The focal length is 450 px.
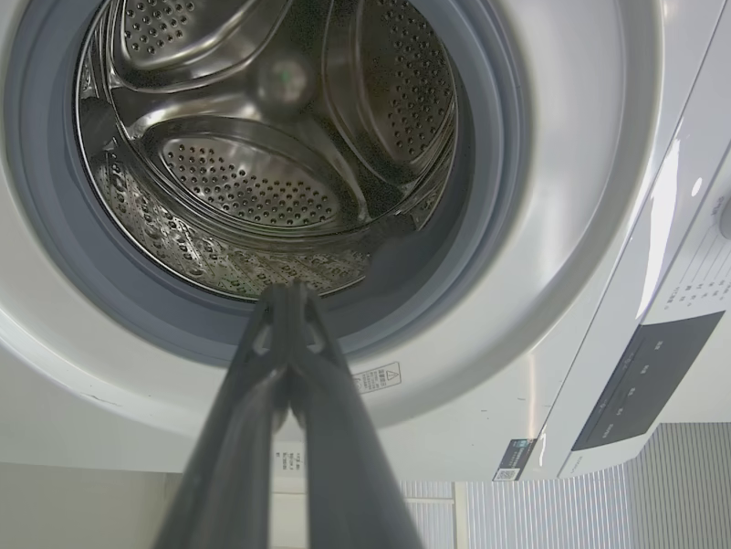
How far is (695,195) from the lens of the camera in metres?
0.316

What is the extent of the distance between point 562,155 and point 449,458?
28.6 centimetres

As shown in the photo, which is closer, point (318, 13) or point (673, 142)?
point (673, 142)

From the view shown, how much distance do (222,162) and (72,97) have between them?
35.6cm

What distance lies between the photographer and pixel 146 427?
0.386 m

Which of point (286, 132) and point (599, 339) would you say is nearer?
point (599, 339)

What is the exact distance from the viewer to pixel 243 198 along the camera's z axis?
0.689 m

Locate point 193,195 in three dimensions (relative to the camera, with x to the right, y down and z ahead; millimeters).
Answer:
(-268, -125, 672)

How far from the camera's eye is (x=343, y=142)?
2.158 ft

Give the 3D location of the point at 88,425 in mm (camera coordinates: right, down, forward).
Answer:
(-256, 140, 382)

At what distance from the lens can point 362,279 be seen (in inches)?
16.49

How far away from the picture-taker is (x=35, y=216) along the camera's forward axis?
11.33 inches

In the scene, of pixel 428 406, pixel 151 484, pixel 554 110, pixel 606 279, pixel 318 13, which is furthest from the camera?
pixel 151 484

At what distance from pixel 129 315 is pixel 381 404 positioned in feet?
0.755

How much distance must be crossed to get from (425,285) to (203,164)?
45.3cm

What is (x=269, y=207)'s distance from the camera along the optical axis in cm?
70.3

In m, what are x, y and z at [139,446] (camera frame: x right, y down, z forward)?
(-0.215, 0.165, 0.402)

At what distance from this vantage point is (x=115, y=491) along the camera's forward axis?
1066 millimetres

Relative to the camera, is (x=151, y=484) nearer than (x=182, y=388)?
No

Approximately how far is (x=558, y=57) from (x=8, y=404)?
505 mm

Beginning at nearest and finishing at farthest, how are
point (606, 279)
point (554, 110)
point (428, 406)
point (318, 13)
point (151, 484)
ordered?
point (554, 110), point (606, 279), point (428, 406), point (318, 13), point (151, 484)

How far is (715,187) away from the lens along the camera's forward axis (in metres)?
0.314

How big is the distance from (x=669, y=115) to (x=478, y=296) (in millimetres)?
161
